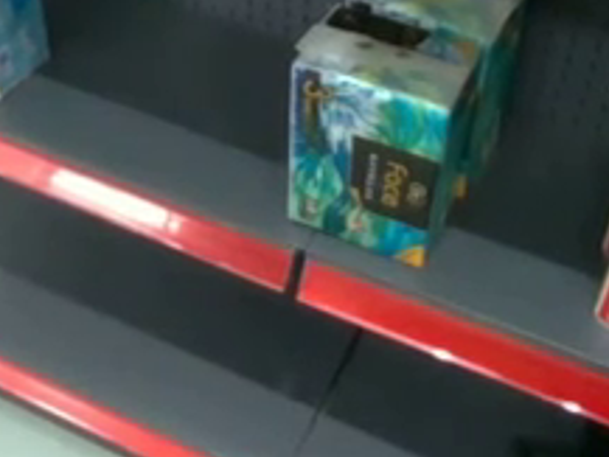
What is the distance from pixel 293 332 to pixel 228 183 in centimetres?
35.5

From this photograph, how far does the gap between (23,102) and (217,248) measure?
27.0 centimetres

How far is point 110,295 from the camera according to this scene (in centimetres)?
119.4

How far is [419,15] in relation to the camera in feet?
2.454

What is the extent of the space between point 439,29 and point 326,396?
1.728 feet

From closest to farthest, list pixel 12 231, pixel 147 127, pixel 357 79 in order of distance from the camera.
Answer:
pixel 357 79, pixel 147 127, pixel 12 231

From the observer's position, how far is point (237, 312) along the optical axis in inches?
46.73

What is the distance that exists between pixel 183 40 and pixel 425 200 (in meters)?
0.388

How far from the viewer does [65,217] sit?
4.193ft

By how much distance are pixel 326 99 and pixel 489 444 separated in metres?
0.542

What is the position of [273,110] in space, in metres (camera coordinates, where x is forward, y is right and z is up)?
(0.933, -0.032, 0.121)

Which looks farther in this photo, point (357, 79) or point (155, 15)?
point (155, 15)

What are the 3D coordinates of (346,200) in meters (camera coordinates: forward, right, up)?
(0.786, 0.034, 0.025)

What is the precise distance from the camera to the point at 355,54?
707mm

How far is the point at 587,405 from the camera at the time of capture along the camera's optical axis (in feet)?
2.492

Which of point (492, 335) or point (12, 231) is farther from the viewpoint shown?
point (12, 231)

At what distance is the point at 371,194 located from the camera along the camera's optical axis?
0.770 meters

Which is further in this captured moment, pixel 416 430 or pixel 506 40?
pixel 416 430

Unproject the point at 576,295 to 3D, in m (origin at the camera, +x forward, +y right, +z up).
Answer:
(0.804, 0.227, -0.055)

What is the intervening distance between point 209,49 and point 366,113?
33.6 cm

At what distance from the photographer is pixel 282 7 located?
0.968m

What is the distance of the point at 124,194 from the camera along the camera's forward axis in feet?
2.788

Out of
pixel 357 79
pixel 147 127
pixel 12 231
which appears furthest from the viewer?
pixel 12 231
